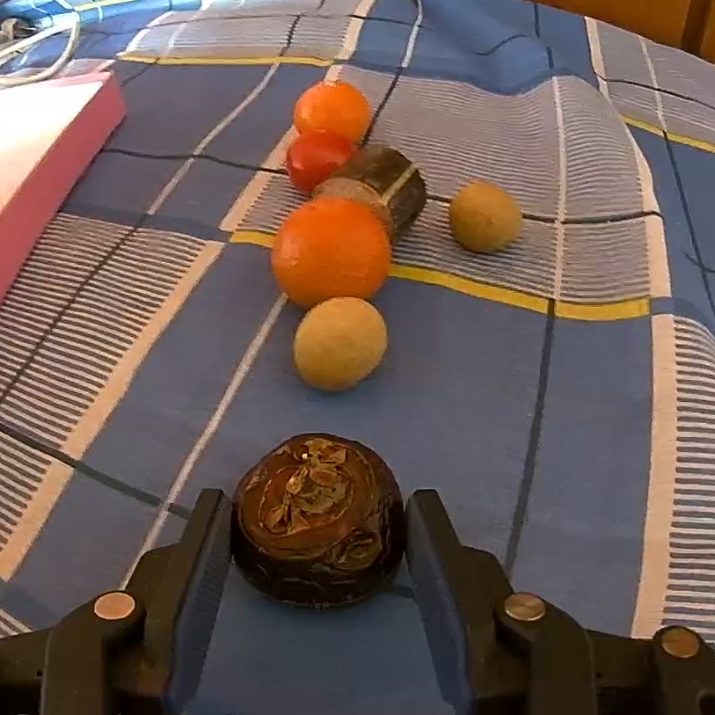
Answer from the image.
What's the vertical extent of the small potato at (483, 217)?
2.0 centimetres
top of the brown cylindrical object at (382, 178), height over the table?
3.1 centimetres
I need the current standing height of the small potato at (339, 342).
2.0 centimetres
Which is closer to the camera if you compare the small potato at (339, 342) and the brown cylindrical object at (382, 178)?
The small potato
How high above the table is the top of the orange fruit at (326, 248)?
2.9 centimetres
